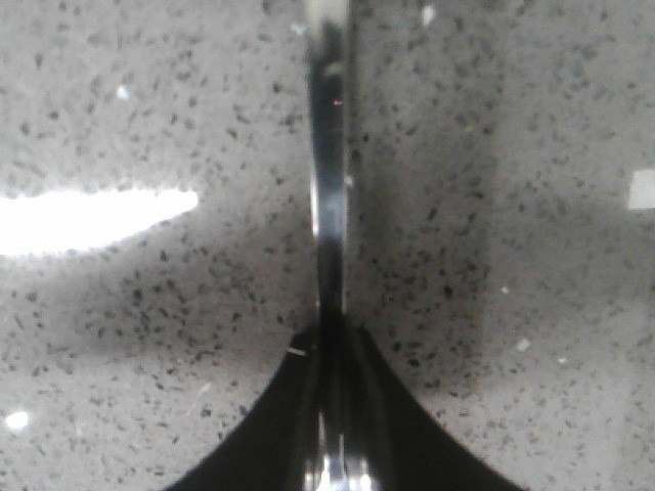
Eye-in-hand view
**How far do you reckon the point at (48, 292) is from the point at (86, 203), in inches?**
0.9

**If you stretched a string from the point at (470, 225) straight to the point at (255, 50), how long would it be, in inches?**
2.4

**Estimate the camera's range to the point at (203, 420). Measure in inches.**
4.9

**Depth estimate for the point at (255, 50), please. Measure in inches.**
4.0

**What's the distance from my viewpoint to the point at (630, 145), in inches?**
4.6

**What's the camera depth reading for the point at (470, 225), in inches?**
4.6

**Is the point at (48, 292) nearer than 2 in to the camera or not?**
no

